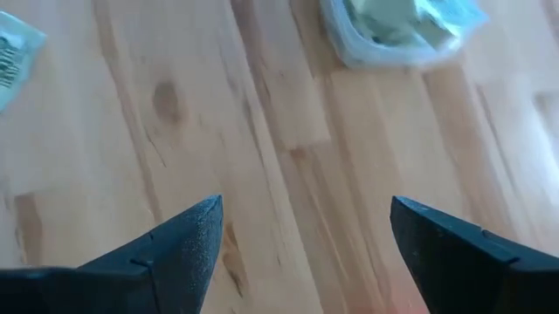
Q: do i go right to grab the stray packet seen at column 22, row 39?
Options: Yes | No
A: No
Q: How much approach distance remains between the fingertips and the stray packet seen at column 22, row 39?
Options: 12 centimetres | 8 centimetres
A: 12 centimetres
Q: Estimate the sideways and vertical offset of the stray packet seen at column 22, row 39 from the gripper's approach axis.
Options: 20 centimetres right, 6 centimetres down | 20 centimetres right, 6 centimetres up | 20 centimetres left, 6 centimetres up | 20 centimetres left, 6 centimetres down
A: 20 centimetres left, 6 centimetres up
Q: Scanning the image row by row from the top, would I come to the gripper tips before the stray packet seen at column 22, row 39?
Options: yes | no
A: no
